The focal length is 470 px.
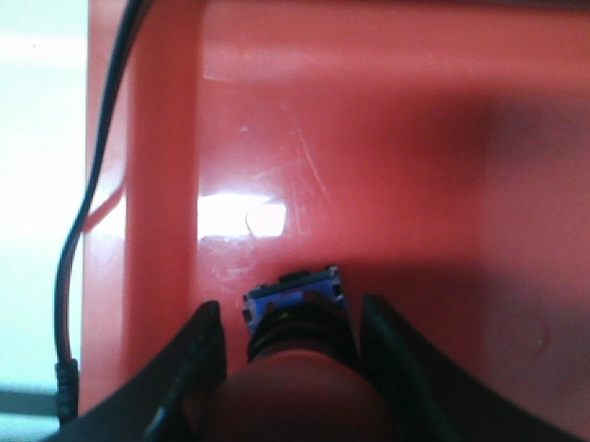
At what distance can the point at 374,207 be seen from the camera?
0.512ft

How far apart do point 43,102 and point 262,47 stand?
0.253ft

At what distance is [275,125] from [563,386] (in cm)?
12.9

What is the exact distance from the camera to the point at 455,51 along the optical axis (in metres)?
0.150

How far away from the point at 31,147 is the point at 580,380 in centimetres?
20.0

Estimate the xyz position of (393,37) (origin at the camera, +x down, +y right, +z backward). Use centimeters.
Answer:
(-5.9, 3.2, -15.0)

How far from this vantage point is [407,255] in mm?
157

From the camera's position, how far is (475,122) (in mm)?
152

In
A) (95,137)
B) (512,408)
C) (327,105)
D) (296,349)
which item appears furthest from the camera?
(327,105)

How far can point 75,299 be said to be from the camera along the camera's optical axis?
16.3 centimetres

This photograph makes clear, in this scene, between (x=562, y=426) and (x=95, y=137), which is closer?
(x=95, y=137)

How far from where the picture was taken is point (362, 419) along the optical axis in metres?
0.084

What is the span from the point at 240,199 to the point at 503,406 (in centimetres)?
10.6

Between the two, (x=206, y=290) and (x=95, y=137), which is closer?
(x=95, y=137)

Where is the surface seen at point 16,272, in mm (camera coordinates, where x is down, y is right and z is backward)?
(18, -97, -164)

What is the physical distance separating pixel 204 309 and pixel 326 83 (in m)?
0.085

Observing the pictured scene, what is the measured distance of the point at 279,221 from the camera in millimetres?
157

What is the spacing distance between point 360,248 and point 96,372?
8.9 cm

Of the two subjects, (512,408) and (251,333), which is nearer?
(512,408)

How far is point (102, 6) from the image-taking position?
129mm

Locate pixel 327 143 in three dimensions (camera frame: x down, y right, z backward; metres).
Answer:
(-0.026, 0.011, -0.155)

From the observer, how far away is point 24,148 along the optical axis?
6.29 inches

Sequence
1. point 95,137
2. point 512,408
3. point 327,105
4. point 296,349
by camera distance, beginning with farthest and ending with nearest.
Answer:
point 327,105, point 95,137, point 296,349, point 512,408
